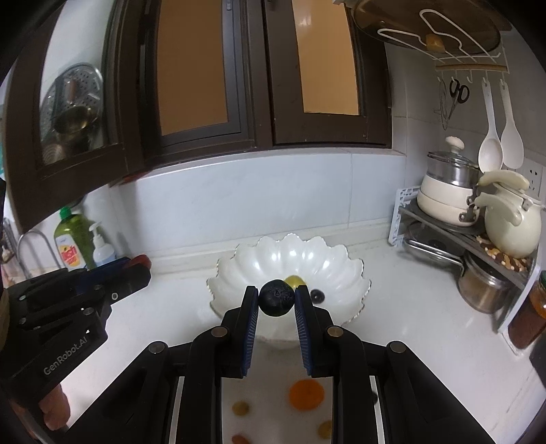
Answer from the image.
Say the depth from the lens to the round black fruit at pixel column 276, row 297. Depth: 11.6 cm.
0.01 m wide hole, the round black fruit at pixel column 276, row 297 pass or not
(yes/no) No
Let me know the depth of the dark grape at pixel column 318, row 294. 36.5 cm, roughly.
